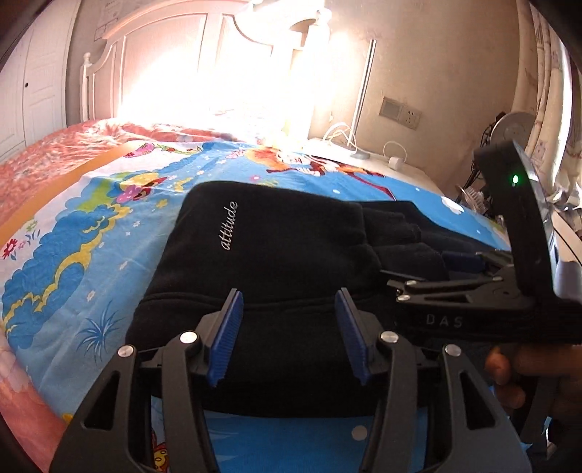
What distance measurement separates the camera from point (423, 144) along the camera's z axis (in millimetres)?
760

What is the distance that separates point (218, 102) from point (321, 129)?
445 millimetres

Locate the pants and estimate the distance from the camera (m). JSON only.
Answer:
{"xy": [276, 262], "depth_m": 0.176}

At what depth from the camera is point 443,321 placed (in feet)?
0.29

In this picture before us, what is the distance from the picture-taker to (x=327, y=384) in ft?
0.39

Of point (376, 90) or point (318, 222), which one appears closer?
point (318, 222)

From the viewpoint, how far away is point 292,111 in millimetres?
773

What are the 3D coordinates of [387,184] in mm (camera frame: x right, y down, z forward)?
(216, -124, 459)

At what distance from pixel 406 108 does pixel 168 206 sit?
0.89 metres

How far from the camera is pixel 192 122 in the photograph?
0.63 meters

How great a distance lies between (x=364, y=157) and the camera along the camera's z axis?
704mm

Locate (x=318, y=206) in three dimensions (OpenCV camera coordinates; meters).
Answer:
(0.028, -0.035, 0.229)

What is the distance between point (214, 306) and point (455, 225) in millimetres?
473

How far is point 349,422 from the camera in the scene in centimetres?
11.2

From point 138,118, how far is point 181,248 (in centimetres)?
98.5

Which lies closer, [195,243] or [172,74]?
[195,243]

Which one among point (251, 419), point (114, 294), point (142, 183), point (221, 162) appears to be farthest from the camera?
point (221, 162)

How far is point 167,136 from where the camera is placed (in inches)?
21.66
